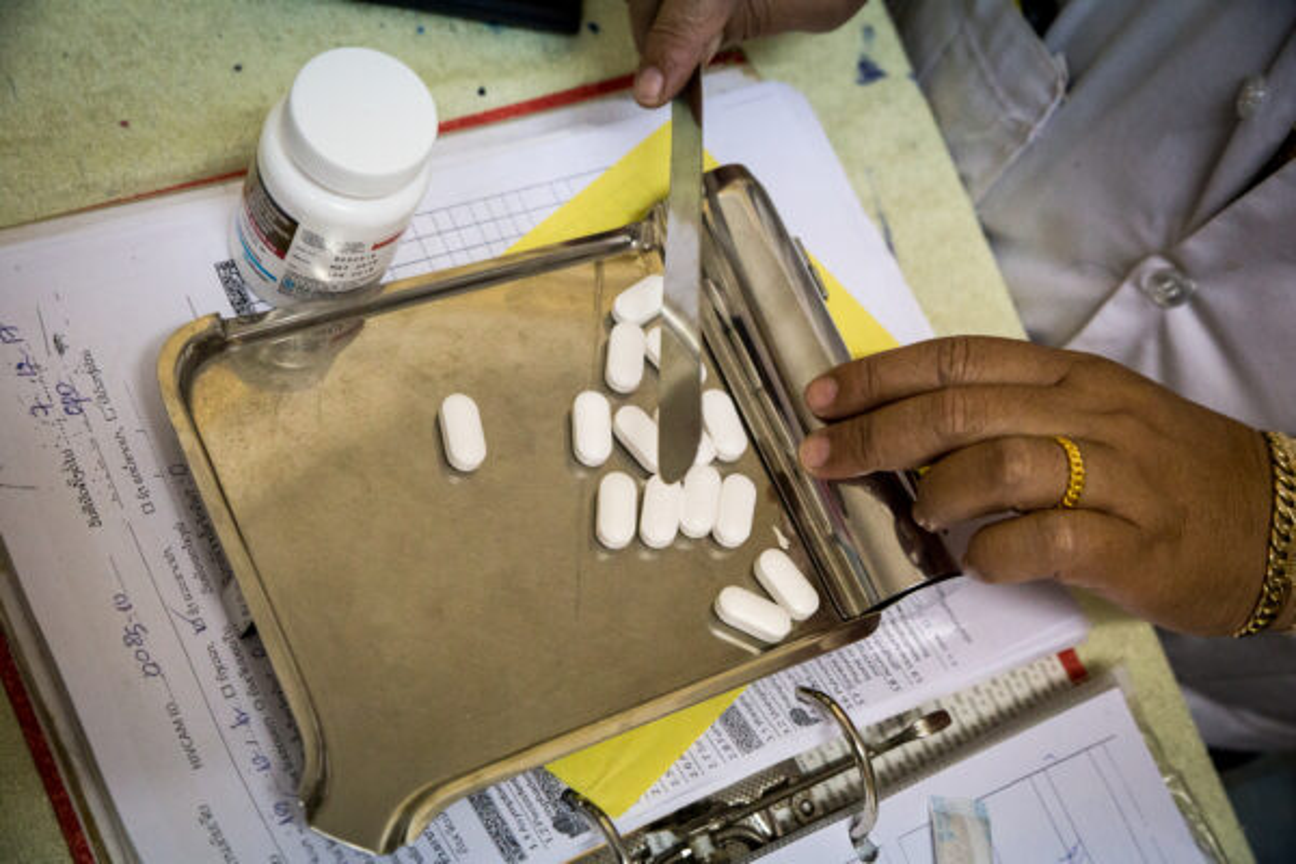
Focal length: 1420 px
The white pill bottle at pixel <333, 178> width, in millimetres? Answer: Maybe 40 millimetres.
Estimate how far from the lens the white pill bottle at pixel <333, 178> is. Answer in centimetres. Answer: 33.3 centimetres, roughly.
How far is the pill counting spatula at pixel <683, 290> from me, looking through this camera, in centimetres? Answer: It's about 40.5 centimetres away.
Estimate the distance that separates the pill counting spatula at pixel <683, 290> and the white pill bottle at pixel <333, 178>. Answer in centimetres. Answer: My estimate is 11.2 centimetres.
